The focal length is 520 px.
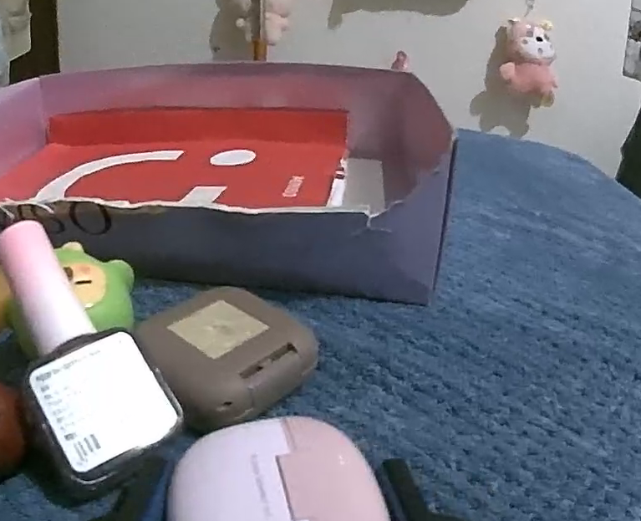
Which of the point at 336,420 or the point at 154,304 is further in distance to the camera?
the point at 154,304

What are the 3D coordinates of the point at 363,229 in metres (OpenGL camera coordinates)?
(0.015, 0.011, -0.182)

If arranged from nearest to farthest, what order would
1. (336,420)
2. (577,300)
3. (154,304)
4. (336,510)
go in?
(336,510) → (336,420) → (154,304) → (577,300)

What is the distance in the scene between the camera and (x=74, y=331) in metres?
0.122

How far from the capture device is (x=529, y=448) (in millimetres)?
138

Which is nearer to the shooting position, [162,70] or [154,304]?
[154,304]

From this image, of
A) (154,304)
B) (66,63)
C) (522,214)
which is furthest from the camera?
(66,63)

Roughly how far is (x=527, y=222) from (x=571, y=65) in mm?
1348

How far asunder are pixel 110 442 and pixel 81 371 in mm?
19

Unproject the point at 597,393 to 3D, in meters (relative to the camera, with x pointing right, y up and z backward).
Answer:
(0.101, -0.043, -0.161)

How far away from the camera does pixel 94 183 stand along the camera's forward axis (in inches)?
12.62

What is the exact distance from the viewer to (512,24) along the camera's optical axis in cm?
127.5

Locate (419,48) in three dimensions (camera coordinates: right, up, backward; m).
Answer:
(0.293, 0.618, -1.381)

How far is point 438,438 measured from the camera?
0.140 meters

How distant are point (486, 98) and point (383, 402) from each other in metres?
1.460

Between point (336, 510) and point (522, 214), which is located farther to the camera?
point (522, 214)

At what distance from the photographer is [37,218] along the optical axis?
187 mm

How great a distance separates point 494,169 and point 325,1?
115.8 cm

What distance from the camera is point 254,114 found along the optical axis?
0.384 metres

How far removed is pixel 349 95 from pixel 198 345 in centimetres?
28.4

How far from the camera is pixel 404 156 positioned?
355mm

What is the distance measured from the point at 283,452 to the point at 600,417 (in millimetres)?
115

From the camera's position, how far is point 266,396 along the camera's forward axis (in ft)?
0.451
